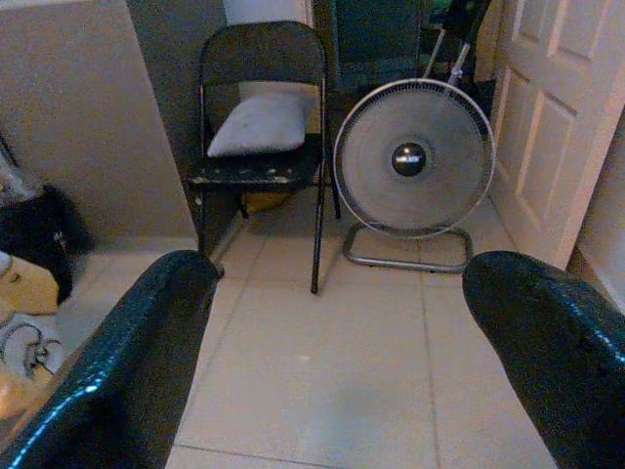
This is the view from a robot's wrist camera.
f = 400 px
(1) Depth ordering question: the black folding chair located at (x=258, y=108) in front of the spot at pixel (x=167, y=266) relative to the camera?
Solution: no
(2) Would the spot at pixel (x=42, y=370) be more than 50 centimetres from the camera in this shot?
Solution: yes
(3) depth of the spot at pixel (x=460, y=139)
Solution: 105.7 centimetres
